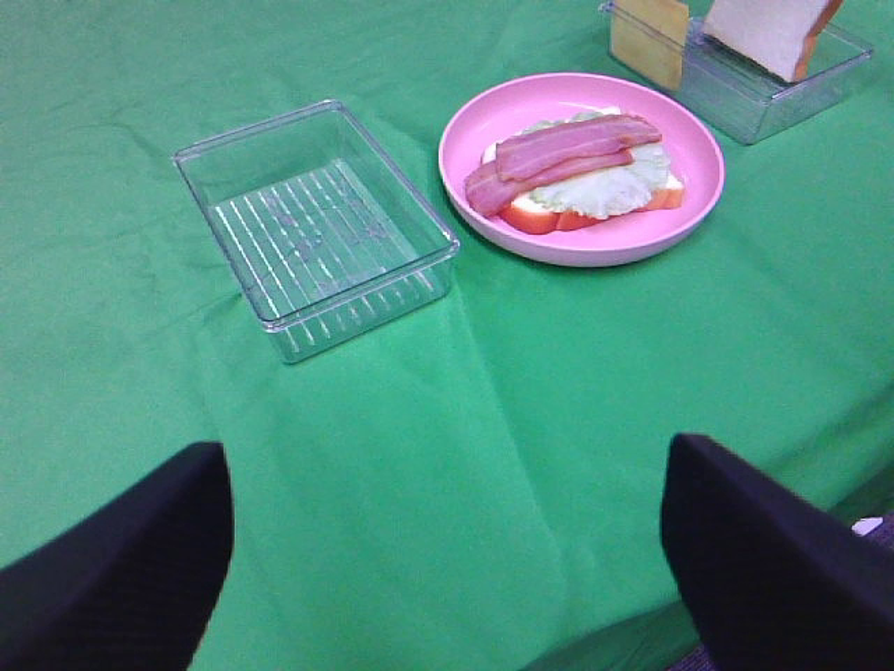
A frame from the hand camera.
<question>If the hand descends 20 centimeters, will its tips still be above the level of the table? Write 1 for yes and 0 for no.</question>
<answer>1</answer>
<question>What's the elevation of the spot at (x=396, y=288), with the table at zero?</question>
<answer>It's 3.0 centimeters up.</answer>
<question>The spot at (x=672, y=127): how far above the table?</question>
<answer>Its height is 2.3 centimeters.</answer>
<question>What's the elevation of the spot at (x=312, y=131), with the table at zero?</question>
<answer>It's 3.1 centimeters up.</answer>
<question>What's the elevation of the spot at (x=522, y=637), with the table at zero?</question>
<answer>It's 0.0 centimeters up.</answer>
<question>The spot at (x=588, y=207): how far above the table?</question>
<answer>It's 2.4 centimeters up.</answer>
